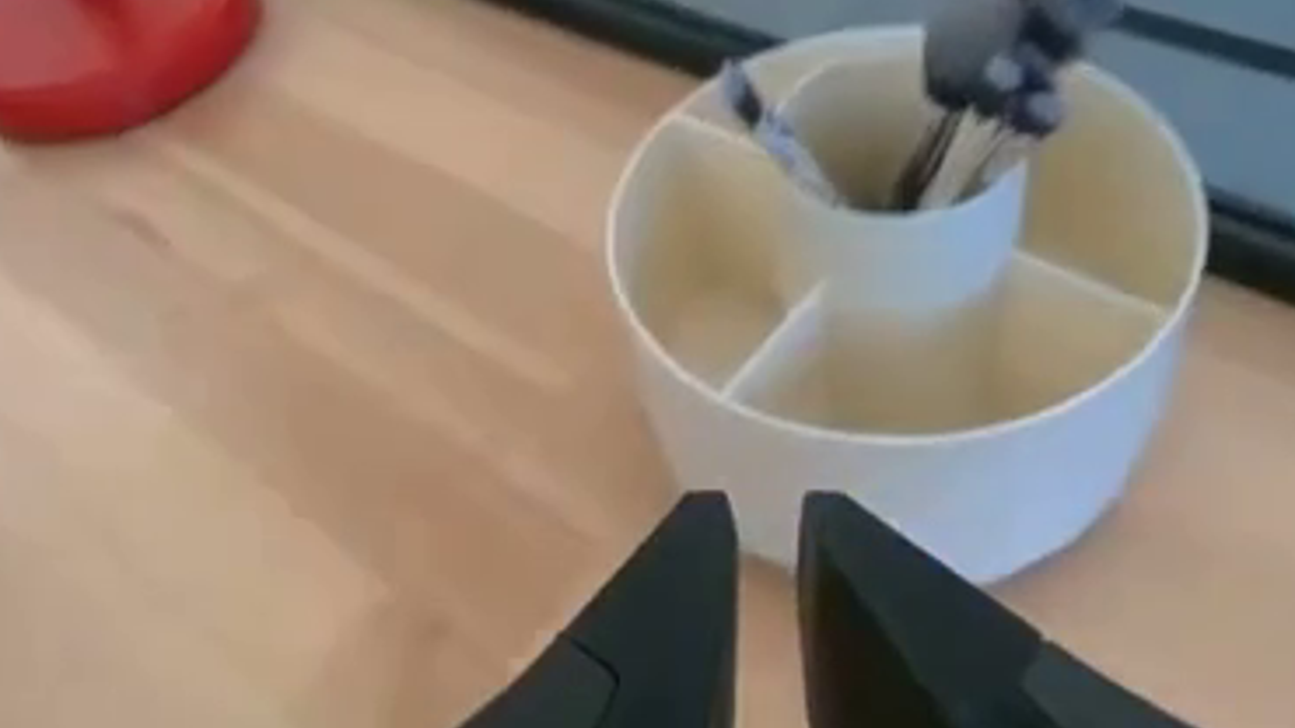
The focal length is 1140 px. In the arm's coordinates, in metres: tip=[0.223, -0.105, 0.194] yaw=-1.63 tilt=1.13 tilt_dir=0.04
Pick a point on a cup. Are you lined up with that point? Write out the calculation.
Cup: at (904, 295)
Spot straight below the gripper: below the image
Gap right in the image ≈ 0.024 m
Gap up in the image ≈ 0.132 m
Image right, in the arm's axes = (cos(yaw), sin(yaw)) = (cos(-1.63), sin(-1.63)) = (-0.059, -0.998)
Image up, in the arm's axes = (-sin(yaw), cos(yaw)) = (0.998, -0.059)
Move = gap right × image right + gap up × image up = 0.024 × (-0.059, -0.998) + 0.132 × (0.998, -0.059) = (0.130, -0.032) m
Target = tip + move = (0.223, -0.105) + (0.130, -0.032) = (0.353, -0.137) m
Distance to move = √(0.130² + (-0.032)²) = 0.134 m
Lined up (within 0.02 m)? 0.134 ≥ 0.02, so no
